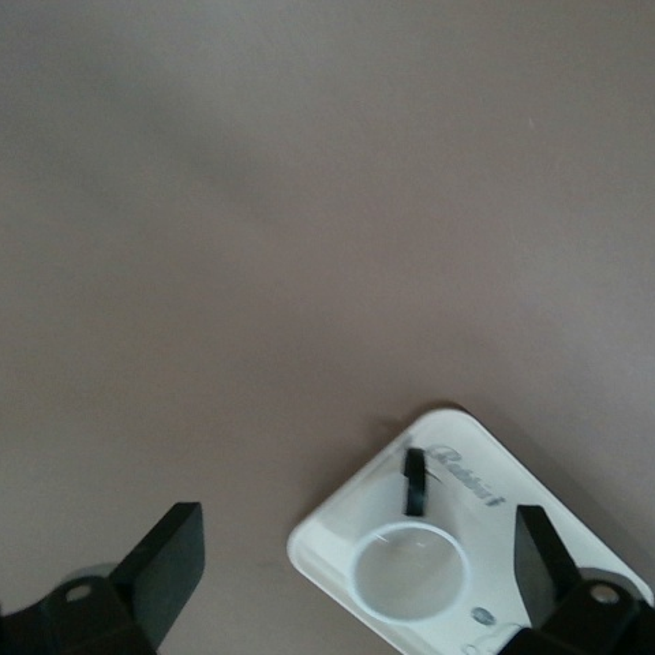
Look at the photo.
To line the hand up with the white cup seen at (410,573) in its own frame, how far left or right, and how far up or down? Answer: right 25 mm; down 165 mm
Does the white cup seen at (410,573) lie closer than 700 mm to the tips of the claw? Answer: yes
